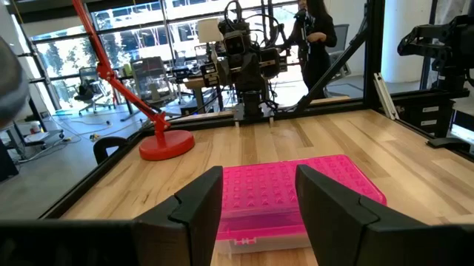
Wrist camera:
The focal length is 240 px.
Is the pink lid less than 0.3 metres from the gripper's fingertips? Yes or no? yes
